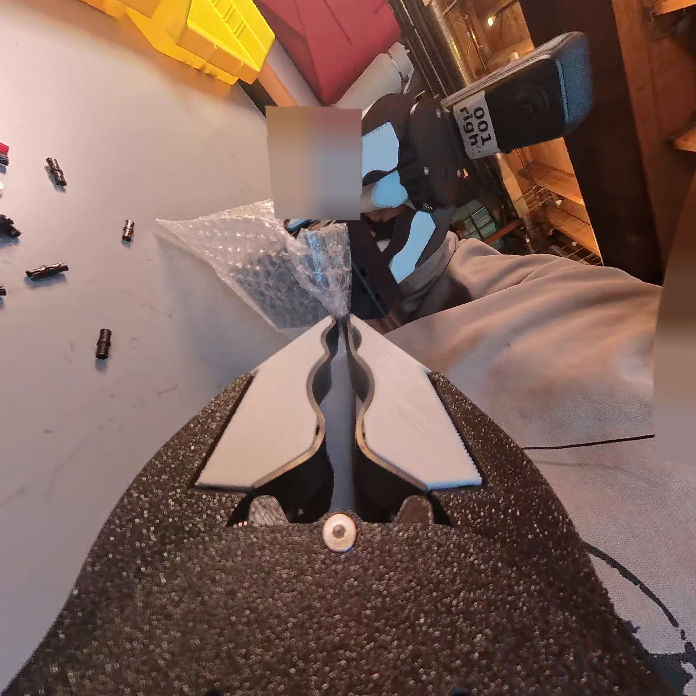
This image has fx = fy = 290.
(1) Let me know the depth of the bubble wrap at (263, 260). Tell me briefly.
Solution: The depth is 148 mm.
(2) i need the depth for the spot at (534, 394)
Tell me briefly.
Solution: About 233 mm from the camera.
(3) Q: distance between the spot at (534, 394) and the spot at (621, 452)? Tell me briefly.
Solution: roughly 60 mm
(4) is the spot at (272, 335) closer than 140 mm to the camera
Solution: no
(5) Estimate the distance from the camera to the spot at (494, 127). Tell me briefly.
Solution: The camera is 196 mm from the spot at (494, 127).
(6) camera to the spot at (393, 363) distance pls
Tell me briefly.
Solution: Estimated at 102 mm.
